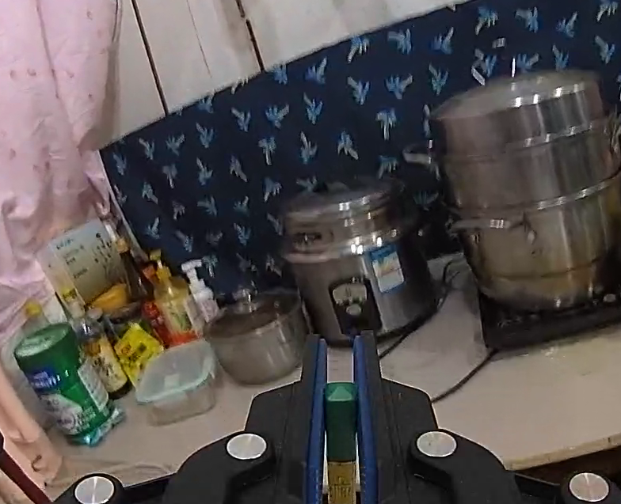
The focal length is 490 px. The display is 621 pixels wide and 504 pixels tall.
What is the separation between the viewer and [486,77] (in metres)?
0.878

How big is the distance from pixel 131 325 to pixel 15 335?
0.253 metres

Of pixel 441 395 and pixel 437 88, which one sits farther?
pixel 437 88

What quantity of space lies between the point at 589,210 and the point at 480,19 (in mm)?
481

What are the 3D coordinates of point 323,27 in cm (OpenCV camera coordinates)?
(2.5, -50.9, 103.4)

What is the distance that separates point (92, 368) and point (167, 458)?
24.3 centimetres

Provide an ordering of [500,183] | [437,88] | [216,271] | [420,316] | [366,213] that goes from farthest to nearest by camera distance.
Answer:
[216,271]
[437,88]
[420,316]
[366,213]
[500,183]

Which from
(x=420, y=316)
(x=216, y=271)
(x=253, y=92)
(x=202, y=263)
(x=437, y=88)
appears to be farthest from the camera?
(x=216, y=271)

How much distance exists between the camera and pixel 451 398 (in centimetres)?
62.9

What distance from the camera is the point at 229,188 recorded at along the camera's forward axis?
1.125m

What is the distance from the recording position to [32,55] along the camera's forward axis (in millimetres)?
895

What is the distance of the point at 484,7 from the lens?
830mm

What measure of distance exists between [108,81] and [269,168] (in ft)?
1.755

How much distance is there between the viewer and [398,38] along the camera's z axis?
0.896 m

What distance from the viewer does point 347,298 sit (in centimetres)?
79.9

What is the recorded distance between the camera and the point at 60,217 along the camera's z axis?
1.063 metres

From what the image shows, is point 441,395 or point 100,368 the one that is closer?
point 441,395

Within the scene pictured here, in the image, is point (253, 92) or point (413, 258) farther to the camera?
point (253, 92)

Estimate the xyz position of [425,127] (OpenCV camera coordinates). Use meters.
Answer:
(0.230, -0.249, 0.945)

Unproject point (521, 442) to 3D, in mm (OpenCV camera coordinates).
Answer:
(238, 222, 496)

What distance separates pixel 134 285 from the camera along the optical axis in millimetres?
1073

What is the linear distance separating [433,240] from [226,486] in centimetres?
102.9

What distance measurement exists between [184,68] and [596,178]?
0.973 meters
